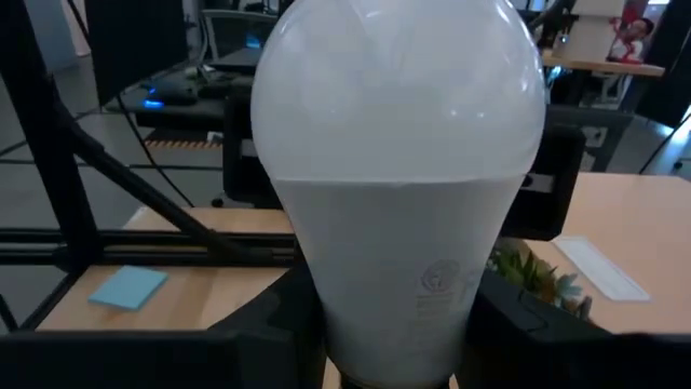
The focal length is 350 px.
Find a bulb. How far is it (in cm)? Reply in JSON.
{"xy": [398, 174], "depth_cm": 5.6}
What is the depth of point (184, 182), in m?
2.481
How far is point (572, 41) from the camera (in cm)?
219.9
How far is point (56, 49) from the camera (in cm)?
379.1
